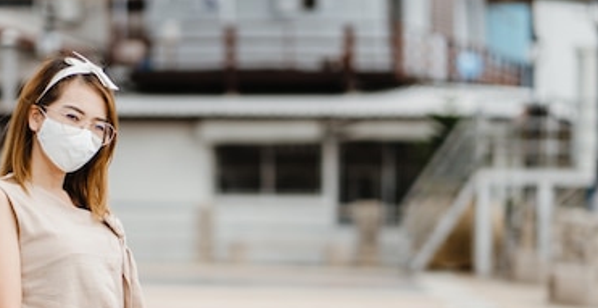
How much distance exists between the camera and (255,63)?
3393 cm

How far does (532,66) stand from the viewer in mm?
41578

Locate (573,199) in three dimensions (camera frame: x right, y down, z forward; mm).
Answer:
(5144, 848, 32875)

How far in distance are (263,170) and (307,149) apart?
943 millimetres

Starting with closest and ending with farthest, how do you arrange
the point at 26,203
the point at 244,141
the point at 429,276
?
1. the point at 26,203
2. the point at 429,276
3. the point at 244,141

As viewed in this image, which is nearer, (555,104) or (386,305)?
(386,305)

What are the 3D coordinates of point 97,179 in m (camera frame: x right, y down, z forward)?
(-0.54, 0.07, 4.64)

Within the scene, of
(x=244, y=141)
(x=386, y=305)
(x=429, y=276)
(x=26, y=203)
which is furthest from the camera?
(x=244, y=141)

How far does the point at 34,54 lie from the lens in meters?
33.7

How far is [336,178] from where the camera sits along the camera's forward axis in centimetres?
3301

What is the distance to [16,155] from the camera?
4576 millimetres

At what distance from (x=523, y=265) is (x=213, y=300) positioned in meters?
6.65

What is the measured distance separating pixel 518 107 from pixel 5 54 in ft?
31.5

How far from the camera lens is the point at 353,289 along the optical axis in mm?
24008

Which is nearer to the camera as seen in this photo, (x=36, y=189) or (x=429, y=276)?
(x=36, y=189)

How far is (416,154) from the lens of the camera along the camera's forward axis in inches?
1252

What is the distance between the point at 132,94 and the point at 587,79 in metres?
9.52

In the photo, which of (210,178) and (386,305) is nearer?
(386,305)

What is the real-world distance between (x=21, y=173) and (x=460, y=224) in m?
25.5

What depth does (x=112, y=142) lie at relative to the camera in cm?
463

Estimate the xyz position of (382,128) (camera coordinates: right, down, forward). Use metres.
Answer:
(1.56, -0.48, 32.41)

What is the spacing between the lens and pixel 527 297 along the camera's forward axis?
74.7 ft

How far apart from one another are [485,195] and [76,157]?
24.2 m
